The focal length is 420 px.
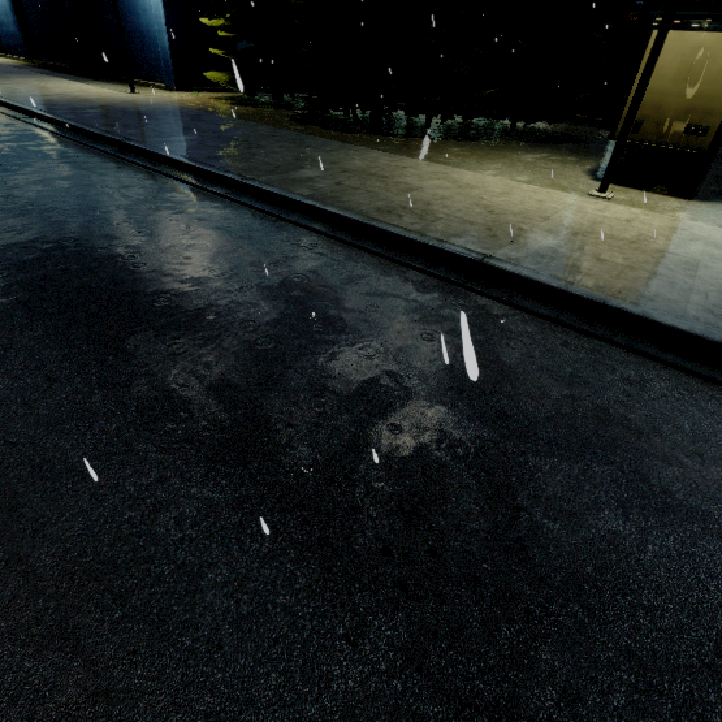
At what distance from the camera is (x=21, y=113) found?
13.8 m

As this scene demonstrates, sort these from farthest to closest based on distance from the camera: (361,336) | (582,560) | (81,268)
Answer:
(81,268)
(361,336)
(582,560)

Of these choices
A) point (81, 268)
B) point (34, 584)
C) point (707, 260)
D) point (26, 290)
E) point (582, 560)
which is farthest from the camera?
point (707, 260)

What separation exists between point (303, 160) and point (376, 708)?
10616mm

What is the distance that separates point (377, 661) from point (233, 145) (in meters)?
12.2

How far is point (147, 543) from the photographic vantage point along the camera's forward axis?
264 cm

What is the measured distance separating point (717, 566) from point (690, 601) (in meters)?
0.40

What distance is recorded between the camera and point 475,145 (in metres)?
14.9

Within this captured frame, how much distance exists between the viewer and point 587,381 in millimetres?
4199

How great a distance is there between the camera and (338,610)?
7.88ft

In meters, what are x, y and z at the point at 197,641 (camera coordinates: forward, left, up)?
(2.25, 0.85, -1.45)

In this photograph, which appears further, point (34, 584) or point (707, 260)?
point (707, 260)

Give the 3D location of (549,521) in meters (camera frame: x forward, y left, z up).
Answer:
(2.93, -1.31, -1.10)

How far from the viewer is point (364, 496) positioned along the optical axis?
2.99 meters

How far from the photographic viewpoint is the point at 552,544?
2790 millimetres

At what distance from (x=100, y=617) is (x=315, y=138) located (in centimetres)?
1346

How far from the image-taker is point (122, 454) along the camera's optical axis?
315 centimetres

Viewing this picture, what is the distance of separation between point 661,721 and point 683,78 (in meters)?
12.6

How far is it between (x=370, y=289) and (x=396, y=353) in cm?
143

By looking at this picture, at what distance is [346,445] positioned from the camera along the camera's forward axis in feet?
11.0

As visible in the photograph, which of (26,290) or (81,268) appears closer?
(26,290)

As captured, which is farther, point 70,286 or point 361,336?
point 70,286

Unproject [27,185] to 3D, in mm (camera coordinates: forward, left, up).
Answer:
(8005, 6466, 3433)
